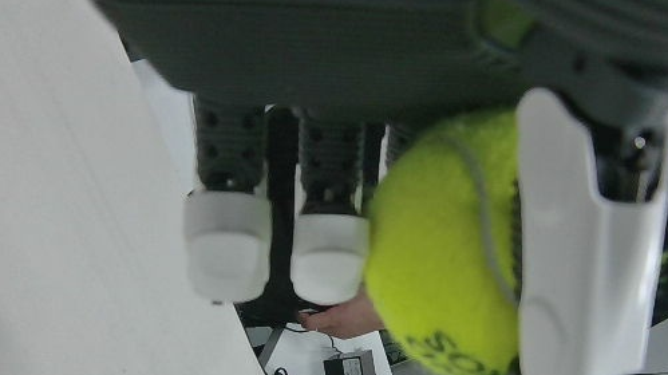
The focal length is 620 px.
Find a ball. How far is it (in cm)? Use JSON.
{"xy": [441, 283], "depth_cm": 11.1}
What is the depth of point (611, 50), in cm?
6.2
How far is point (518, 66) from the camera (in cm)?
8.2
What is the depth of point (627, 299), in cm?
8.2
